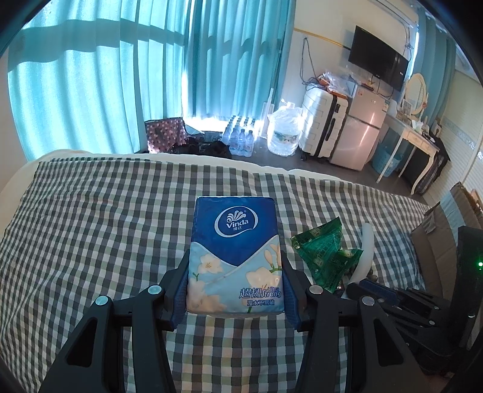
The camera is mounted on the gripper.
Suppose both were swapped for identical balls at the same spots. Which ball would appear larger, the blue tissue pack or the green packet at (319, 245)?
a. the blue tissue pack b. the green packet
a
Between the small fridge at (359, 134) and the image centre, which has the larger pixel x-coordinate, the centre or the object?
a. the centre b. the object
b
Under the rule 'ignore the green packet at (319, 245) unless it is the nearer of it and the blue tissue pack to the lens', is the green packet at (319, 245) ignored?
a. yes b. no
a
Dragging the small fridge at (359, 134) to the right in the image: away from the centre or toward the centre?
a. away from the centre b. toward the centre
a
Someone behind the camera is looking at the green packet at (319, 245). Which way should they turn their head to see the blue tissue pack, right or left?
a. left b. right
a
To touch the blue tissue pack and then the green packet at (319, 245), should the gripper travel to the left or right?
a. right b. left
a
